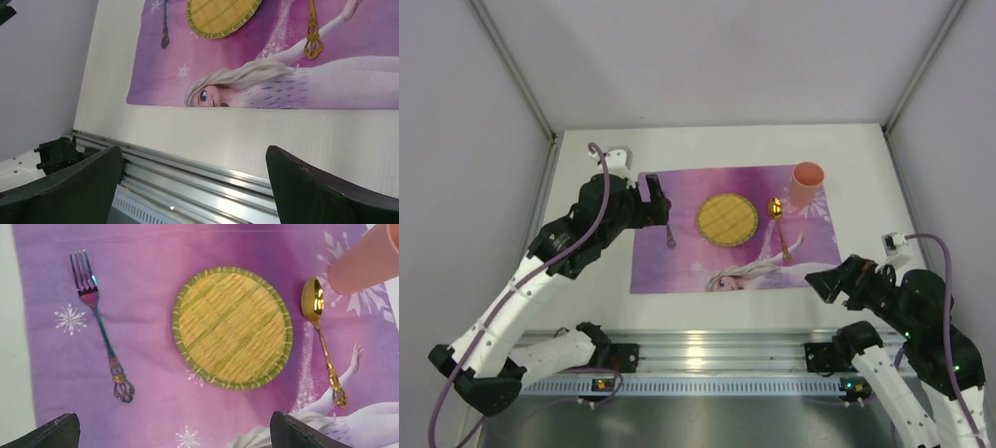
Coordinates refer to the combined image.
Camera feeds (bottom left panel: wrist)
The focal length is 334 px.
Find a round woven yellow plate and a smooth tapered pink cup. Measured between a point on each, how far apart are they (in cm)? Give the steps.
Round woven yellow plate: at (233, 326), depth ≈ 47.7 cm
Smooth tapered pink cup: at (380, 250), depth ≈ 43.6 cm
Offset across the image ≈ 21.2 cm
Depth offset = 47.7 − 43.6 = 4.1 cm
Distance = √(offset across the image² + depth offset²) = √(21.2² + 4.1²) = 21.6 cm
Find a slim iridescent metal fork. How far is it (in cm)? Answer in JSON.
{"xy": [92, 299], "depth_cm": 43.6}
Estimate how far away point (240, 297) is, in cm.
48.5
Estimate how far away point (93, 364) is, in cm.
42.1
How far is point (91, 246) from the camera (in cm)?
44.9
